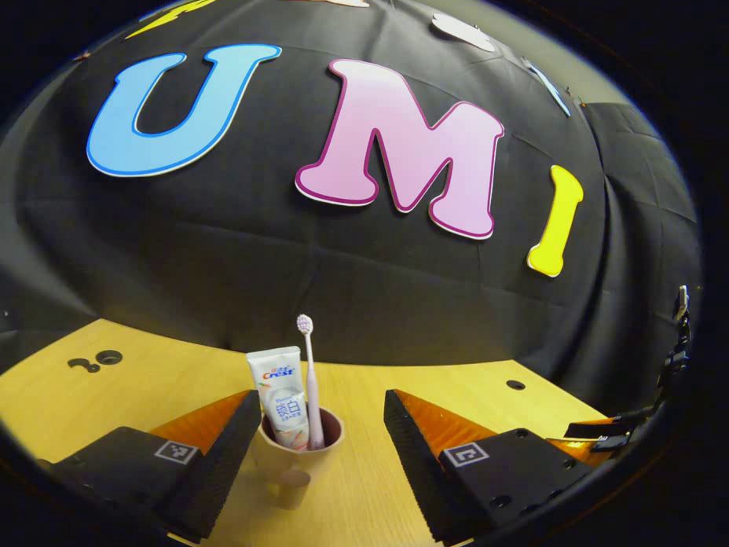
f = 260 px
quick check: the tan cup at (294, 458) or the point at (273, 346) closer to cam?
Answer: tan cup at (294, 458)
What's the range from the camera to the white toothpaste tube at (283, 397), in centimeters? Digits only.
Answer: 17.7
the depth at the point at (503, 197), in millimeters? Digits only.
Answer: 420
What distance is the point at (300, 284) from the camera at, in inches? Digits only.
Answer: 14.9
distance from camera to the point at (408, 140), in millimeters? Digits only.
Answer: 336
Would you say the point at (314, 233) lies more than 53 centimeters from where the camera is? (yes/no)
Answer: No
